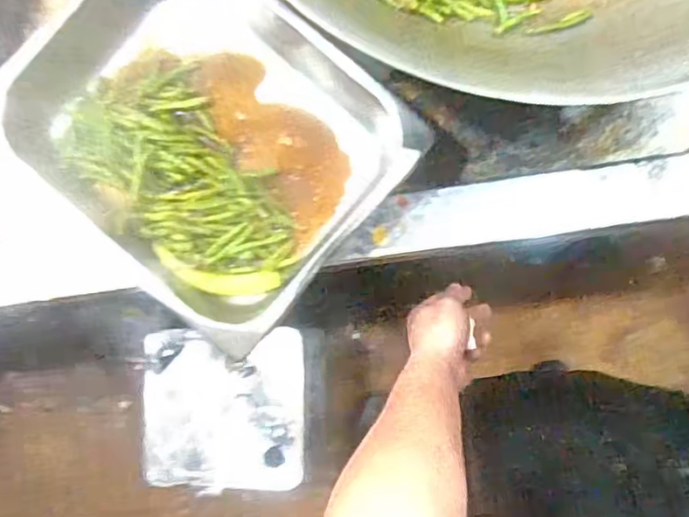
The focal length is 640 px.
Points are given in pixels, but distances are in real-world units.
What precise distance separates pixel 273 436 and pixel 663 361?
85.6cm

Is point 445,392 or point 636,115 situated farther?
point 636,115

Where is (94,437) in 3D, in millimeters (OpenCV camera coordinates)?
(-575, 414, 1467)

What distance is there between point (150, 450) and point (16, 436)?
0.624 metres

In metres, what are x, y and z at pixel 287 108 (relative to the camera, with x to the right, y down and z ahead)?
(-0.055, -0.144, 0.621)

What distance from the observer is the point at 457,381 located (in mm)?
582

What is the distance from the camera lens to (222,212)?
596 mm

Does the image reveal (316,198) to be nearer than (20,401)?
Yes

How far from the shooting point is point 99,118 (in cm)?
60.3

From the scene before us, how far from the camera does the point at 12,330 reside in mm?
1431

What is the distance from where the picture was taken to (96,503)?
57.64 inches

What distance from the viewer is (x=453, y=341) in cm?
58.5

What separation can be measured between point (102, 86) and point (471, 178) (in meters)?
0.371

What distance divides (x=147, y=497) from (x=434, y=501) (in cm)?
121.7

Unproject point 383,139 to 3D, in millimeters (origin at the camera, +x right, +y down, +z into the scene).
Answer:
(36, -107, 580)

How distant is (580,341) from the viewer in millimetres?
1312

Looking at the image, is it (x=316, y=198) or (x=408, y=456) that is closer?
(x=408, y=456)

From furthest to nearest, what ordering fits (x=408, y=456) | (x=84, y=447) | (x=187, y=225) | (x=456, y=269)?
(x=84, y=447), (x=456, y=269), (x=187, y=225), (x=408, y=456)

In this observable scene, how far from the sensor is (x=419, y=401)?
502 mm

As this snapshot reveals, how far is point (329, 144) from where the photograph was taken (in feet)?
1.998

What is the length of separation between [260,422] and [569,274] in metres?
0.724

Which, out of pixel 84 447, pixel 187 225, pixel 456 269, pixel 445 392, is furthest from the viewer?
pixel 84 447

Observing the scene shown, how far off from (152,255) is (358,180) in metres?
0.198
